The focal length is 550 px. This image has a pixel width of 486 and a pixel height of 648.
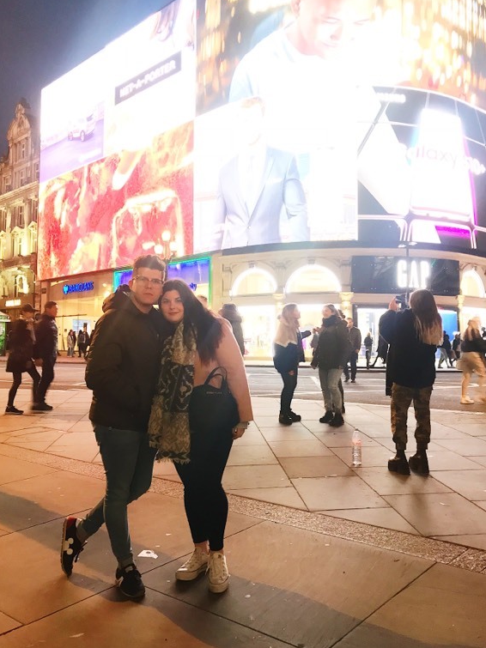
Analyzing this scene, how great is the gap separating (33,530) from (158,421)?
69.8 inches

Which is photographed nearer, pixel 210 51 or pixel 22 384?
pixel 22 384

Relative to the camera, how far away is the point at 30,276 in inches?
1949

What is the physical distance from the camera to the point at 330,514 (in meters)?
4.38

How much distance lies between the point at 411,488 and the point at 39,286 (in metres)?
48.2

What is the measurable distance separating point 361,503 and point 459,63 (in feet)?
114

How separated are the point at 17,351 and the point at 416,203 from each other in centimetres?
2566

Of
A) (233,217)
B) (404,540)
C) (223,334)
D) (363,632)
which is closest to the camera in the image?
(363,632)

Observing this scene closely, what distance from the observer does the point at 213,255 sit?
3470 cm

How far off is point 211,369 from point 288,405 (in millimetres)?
5637

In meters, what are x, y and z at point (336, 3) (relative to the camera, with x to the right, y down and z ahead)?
(5.17, -17.82, 29.96)

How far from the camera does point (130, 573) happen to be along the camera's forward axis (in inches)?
120

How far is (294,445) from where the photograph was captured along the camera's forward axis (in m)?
6.95

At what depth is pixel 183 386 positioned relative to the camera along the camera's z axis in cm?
302

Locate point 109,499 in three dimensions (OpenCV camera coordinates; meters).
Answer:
(-0.75, 0.99, 3.10)

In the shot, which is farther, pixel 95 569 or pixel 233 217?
pixel 233 217

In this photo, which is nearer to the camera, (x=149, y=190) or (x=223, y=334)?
(x=223, y=334)

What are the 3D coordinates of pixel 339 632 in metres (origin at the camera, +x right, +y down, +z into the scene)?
(0.47, 1.50, 2.70)

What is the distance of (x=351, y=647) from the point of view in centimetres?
258

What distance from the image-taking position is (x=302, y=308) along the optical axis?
102 ft

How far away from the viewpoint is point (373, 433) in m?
7.85

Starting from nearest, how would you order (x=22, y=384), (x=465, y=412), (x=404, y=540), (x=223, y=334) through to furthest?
(x=223, y=334) < (x=404, y=540) < (x=465, y=412) < (x=22, y=384)

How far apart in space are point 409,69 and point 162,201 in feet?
54.6
